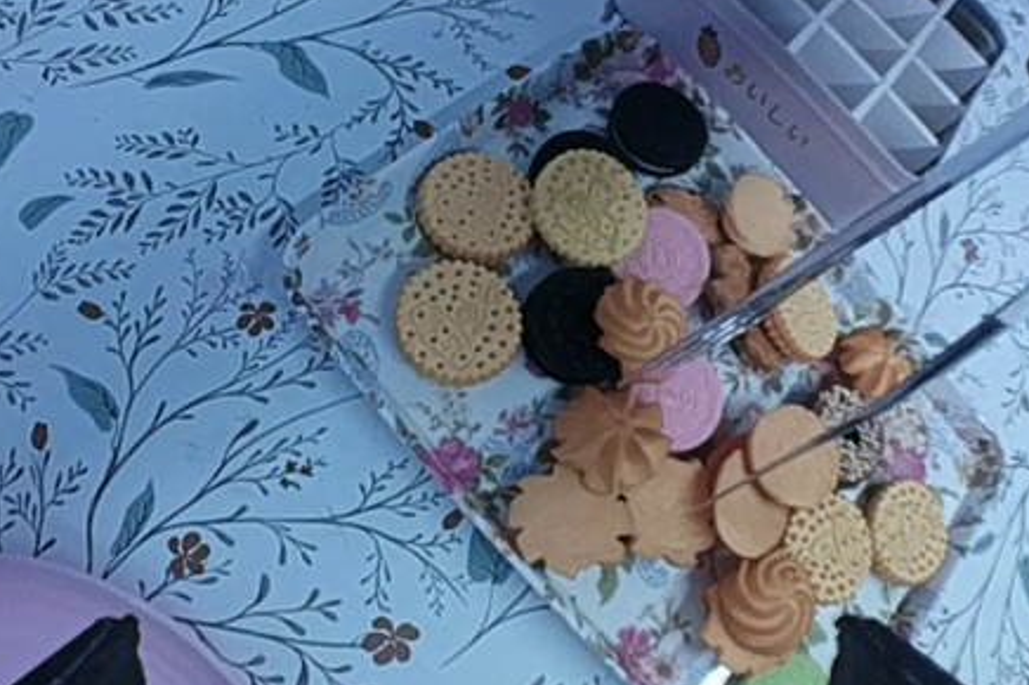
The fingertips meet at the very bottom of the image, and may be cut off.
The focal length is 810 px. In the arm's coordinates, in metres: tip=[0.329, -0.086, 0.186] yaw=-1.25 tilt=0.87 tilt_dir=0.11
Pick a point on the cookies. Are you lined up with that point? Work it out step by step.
Cookies: pixel (633, 395)
Spot straight below the gripper: (358, 616)
Offset right in the image ≈ 0.096 m
Offset up in the image ≈ 0.081 m
Image right, in the arm's axes = (cos(yaw), sin(yaw)) = (cos(-1.25), sin(-1.25)) = (0.315, -0.949)
Image up, in the arm's axes = (-sin(yaw), cos(yaw)) = (0.949, 0.315)
Move = offset right · image right + offset up · image up = 0.096 · (0.315, -0.949) + 0.081 · (0.949, 0.315) = (0.107, -0.066) m
Goal = tip + move = (0.329, -0.086) + (0.107, -0.066) = (0.436, -0.152) m
Length of the move = √(0.107² + (-0.066)²) = 0.126 m
Lined up (within 0.02 m)? 0.126 ≥ 0.02, so no
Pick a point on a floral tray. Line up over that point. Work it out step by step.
Floral tray: pixel (456, 471)
Spot straight below the gripper: (358, 616)
Offset right in the image ≈ 0.033 m
Offset up in the image ≈ 0.053 m
Image right, in the arm's axes = (cos(yaw), sin(yaw)) = (cos(-1.25), sin(-1.25)) = (0.315, -0.949)
Image up, in the arm's axes = (-sin(yaw), cos(yaw)) = (0.949, 0.315)
Move = offset right · image right + offset up · image up = 0.033 · (0.315, -0.949) + 0.053 · (0.949, 0.315) = (0.061, -0.015) m
Goal = tip + move = (0.329, -0.086) + (0.061, -0.015) = (0.390, -0.101) m
Length of the move = √(0.061² + (-0.015)²) = 0.063 m
Lined up before the move (within 0.02 m)? 0.063 ≥ 0.02, so no
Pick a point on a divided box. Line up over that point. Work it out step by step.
Divided box: pixel (775, 100)
Spot straight below the gripper: (358, 616)
Offset right in the image ≈ 0.172 m
Offset up in the image ≈ 0.216 m
Image right, in the arm's axes = (cos(yaw), sin(yaw)) = (cos(-1.25), sin(-1.25)) = (0.315, -0.949)
Image up, in the arm's axes = (-sin(yaw), cos(yaw)) = (0.949, 0.315)
Move = offset right · image right + offset up · image up = 0.172 · (0.315, -0.949) + 0.216 · (0.949, 0.315) = (0.259, -0.095) m
Goal = tip + move = (0.329, -0.086) + (0.259, -0.095) = (0.588, -0.181) m
Length of the move = √(0.259² + (-0.095)²) = 0.276 m
Lined up before the move (within 0.02 m)? 0.276 ≥ 0.02, so no
